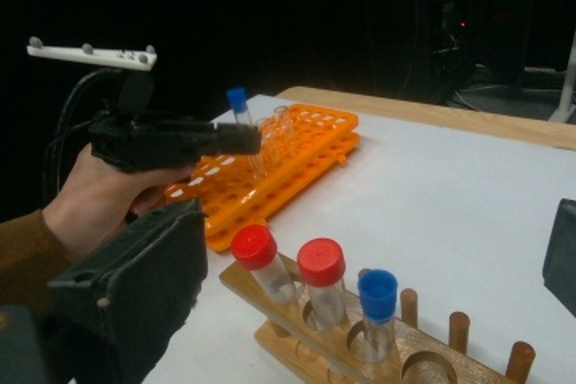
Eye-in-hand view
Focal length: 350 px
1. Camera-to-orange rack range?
Seen from the camera, the orange rack lies at a depth of 35.0 cm.
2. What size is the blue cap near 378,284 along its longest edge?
In the real world, the longest dimension of the blue cap near 378,284 is about 2.1 cm.
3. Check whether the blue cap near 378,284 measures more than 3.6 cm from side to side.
no
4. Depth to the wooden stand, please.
The camera is separated from the wooden stand by 15.8 cm.
